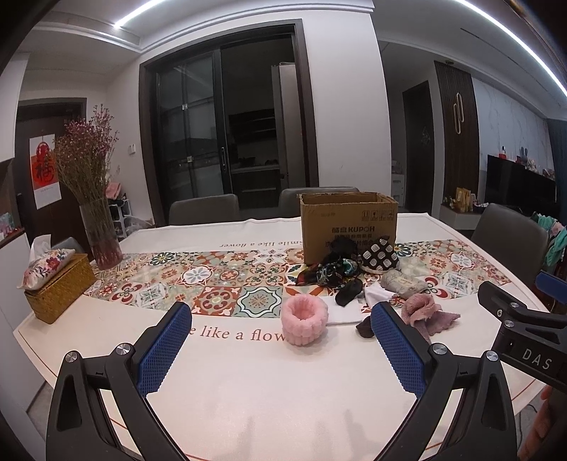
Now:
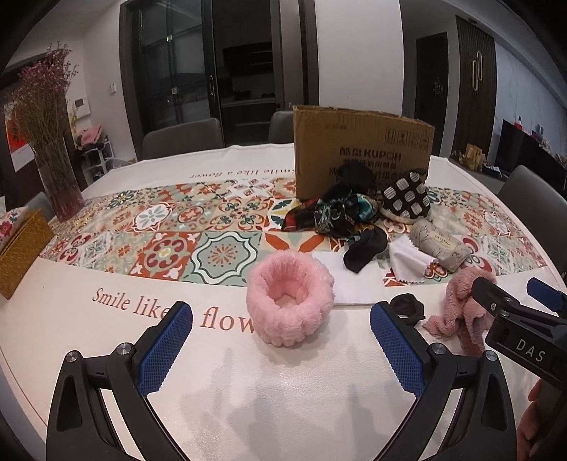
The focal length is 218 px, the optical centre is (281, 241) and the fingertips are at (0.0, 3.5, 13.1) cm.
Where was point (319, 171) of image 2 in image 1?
[318, 244]
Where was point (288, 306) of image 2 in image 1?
[304, 319]
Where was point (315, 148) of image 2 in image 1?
[315, 229]
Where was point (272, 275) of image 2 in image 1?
[294, 306]
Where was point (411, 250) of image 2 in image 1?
[379, 290]
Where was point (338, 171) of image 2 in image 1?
[331, 244]
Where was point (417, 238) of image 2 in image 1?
[385, 282]
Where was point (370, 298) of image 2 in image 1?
[353, 319]
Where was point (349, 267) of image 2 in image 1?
[338, 303]
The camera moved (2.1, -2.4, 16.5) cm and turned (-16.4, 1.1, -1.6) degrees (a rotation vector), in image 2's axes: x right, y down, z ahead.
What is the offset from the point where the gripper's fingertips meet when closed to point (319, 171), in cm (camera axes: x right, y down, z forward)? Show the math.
In image 1: (318, 244)
Lens distortion: too large to triangulate
Estimated depth ≈ 32.5 cm
Right of the camera ≈ 6.0 cm
Down from the camera ≈ -10.9 cm
Offset = (right, down, depth) - fingertips = (6.0, -10.9, 32.5) - (0.0, 3.5, 13.1) = (6.0, -14.4, 19.4) cm
If I closed now, would that point be between the fingertips? no
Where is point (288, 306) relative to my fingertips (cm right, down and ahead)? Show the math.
In image 1: (304, 319)
Lens distortion: too large to triangulate
Estimated depth ≈ 20.2 cm
Right of the camera ≈ 0.8 cm
Down from the camera ≈ 6.3 cm
Offset = (right, down, depth) - fingertips = (0.8, 6.3, 20.2) - (0.0, 3.5, 13.1) = (0.8, 2.8, 7.1) cm
If I closed now, would that point be between the fingertips? no
